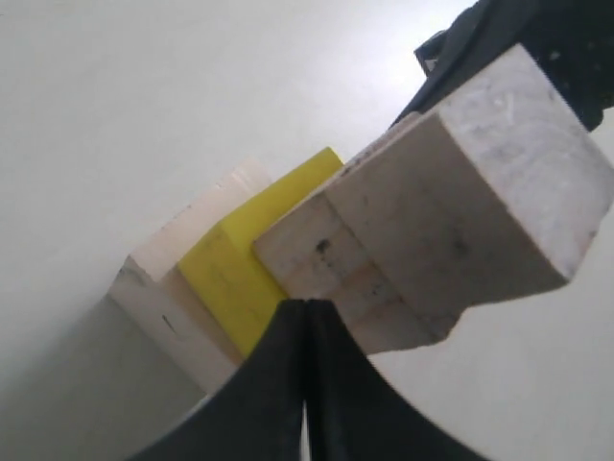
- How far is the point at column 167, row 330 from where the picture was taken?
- about 234 mm
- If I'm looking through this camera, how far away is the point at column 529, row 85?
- about 101 mm
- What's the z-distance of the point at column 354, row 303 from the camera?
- about 135 mm
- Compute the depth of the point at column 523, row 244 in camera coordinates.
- about 88 mm
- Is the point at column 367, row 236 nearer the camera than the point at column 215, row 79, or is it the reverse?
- the point at column 367, row 236
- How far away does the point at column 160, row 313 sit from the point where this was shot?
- about 222 mm
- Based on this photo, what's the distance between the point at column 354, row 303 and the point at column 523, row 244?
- about 57 mm
